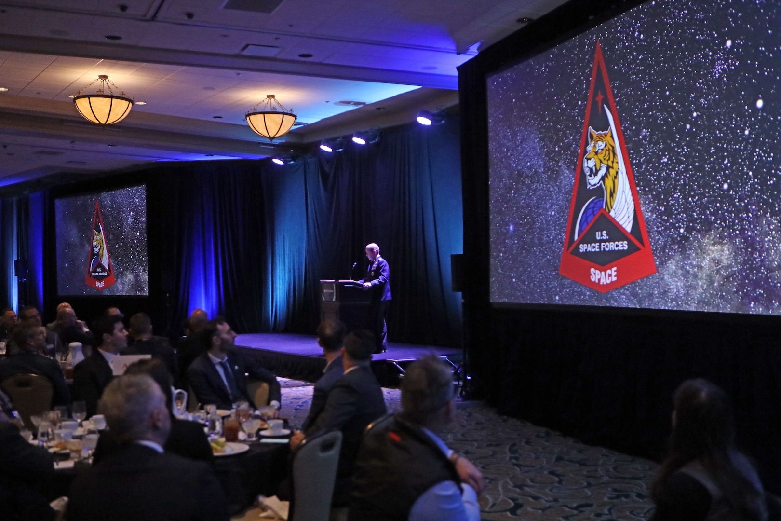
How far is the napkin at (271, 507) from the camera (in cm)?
352.0
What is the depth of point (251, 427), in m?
3.590
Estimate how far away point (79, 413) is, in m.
3.852
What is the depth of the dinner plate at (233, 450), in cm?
336.7
